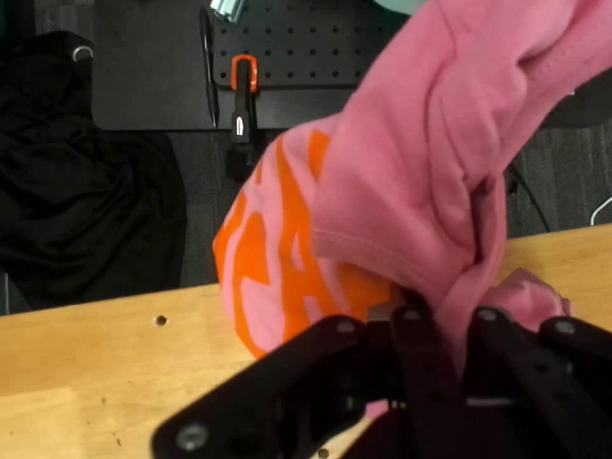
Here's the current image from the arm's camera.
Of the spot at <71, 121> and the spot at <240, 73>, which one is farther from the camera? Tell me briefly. The spot at <71, 121> sits farther back.
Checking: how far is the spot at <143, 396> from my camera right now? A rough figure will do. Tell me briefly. Roughly 40 cm.
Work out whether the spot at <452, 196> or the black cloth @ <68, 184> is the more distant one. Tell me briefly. The black cloth @ <68, 184> sits farther back.
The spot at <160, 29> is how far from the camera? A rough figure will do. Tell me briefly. I'd say 56 cm.
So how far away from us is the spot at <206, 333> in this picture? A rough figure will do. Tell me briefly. 40 cm or so.
